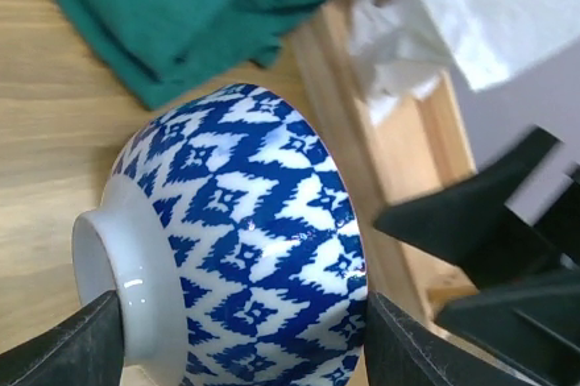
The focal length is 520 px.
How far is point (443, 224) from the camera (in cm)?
32.1
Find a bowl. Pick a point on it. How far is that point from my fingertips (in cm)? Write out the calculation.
Where the fingertips would meet: at (246, 303), depth ≈ 14.9 cm
Bowl: at (222, 231), depth ≈ 12.6 cm
Forward = object depth − fingertip depth = 12.6 − 14.9 = -2.3 cm
Right of the fingertips ≈ -0.5 cm
Down from the fingertips ≈ -2.0 cm
Straight-line distance = √(forward² + right² + down²) = √((-2.3)² + (-0.5)² + (-2.0)²) = 3.1 cm
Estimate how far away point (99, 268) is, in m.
0.150
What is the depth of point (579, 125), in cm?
68.2
